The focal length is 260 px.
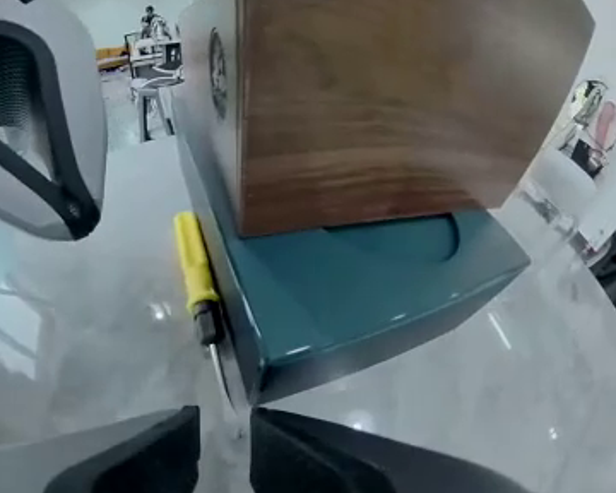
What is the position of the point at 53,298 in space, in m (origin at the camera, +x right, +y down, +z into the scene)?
(-0.158, 0.029, 0.109)

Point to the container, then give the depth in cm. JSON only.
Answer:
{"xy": [390, 84], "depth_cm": 6.7}

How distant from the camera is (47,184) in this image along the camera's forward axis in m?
0.059

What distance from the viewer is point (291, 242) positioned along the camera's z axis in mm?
90

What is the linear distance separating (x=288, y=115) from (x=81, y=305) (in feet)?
0.508

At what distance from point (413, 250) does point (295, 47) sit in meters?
0.081

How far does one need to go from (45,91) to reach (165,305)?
12.2 centimetres

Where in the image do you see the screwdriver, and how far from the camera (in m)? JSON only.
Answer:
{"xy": [194, 259], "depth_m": 0.134}

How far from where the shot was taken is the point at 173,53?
131.1 cm

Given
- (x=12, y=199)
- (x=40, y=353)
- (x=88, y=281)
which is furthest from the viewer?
(x=88, y=281)

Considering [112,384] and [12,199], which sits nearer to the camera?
[12,199]

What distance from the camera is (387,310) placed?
0.269 ft

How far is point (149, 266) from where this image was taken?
14.6 centimetres

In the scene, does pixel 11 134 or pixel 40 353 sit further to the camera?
pixel 40 353

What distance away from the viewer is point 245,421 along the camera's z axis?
10.3cm

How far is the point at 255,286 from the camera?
2.97 inches

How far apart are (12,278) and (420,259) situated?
0.823 ft

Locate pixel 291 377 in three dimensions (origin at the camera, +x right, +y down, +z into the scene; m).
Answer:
(-0.004, 0.043, 0.079)

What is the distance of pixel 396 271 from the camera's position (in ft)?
0.310
